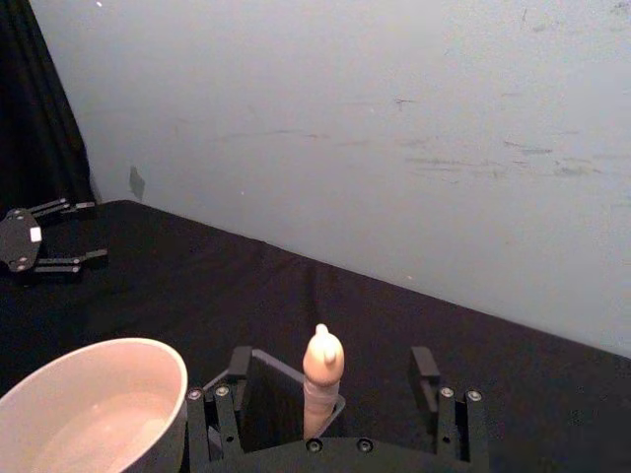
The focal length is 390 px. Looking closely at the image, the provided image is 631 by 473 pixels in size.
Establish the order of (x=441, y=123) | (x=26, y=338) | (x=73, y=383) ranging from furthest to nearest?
(x=26, y=338) → (x=441, y=123) → (x=73, y=383)

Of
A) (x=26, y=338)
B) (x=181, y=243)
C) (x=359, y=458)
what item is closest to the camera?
(x=359, y=458)

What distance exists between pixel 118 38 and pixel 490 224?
662mm

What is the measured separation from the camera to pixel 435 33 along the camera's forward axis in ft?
1.149

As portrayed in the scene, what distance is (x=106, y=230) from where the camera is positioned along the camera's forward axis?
71.6cm

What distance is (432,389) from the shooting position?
0.464 feet

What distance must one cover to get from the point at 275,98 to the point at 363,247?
22.3cm

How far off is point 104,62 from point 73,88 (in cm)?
17.4

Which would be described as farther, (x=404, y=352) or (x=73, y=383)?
(x=404, y=352)

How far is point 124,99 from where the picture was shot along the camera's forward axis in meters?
0.722

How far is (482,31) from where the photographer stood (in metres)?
0.326

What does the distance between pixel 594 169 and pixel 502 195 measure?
0.074 metres

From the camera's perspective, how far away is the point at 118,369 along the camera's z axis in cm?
31.3

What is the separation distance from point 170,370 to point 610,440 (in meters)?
0.330

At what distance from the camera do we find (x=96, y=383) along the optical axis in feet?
1.017

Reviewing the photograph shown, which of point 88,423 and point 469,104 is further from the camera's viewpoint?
point 469,104

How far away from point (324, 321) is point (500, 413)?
18.7 centimetres

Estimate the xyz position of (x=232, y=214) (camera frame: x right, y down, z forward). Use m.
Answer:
(-0.136, -0.038, 0.651)

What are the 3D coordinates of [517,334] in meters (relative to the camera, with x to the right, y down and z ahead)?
(0.202, 0.097, 0.383)

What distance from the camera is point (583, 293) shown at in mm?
355

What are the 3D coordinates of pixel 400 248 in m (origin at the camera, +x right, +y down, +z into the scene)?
(0.104, 0.014, 0.465)

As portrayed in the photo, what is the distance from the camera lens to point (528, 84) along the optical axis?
1.051 ft

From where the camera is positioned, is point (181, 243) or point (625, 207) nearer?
point (625, 207)
